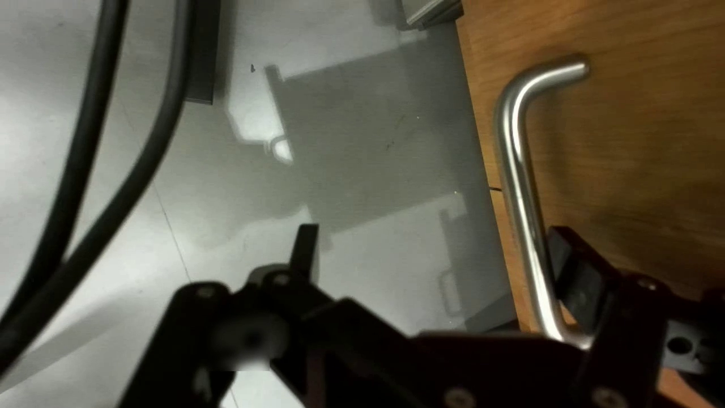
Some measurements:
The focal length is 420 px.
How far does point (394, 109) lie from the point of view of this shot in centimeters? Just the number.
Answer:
95.5
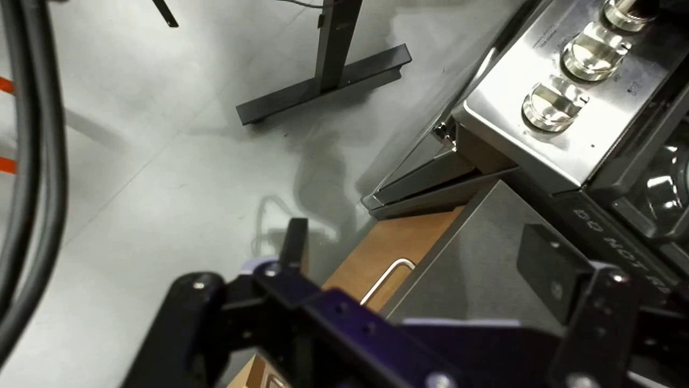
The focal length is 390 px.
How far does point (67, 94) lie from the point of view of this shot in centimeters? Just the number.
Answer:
127.9
